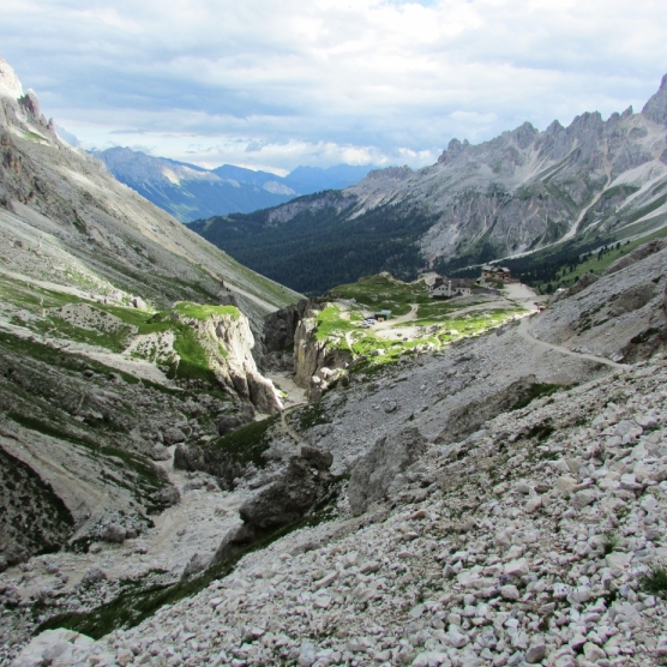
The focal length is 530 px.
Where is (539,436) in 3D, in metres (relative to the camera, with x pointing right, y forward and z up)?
(9.64, 25.11, -4.81)

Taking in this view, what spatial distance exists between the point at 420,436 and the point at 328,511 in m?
7.68

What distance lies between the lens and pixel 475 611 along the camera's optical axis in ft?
48.5

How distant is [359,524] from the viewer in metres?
26.3

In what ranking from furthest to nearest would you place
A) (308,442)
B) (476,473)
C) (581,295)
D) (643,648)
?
(581,295) > (308,442) > (476,473) > (643,648)

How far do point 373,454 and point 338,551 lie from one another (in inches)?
470

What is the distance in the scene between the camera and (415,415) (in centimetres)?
6106

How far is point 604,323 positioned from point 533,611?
54.7m

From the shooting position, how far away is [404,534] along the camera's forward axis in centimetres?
2098

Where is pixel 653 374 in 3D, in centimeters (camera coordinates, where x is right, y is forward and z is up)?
(1549, 2591, -201)

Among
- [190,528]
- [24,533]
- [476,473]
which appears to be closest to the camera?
[476,473]

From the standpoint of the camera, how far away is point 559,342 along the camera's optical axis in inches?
2553

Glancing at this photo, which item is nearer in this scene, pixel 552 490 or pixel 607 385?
pixel 552 490

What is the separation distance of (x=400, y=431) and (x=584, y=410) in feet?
41.4

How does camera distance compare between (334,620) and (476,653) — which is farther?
(334,620)

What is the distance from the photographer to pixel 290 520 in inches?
1453

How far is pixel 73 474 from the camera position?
172ft

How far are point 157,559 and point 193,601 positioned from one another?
24308 mm

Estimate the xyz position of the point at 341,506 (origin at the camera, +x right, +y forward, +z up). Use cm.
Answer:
(50, 3426, -1105)

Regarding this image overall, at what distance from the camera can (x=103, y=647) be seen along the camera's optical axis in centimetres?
2508

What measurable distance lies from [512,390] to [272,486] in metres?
20.0

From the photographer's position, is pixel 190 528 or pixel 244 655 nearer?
pixel 244 655

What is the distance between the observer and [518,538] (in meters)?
16.9
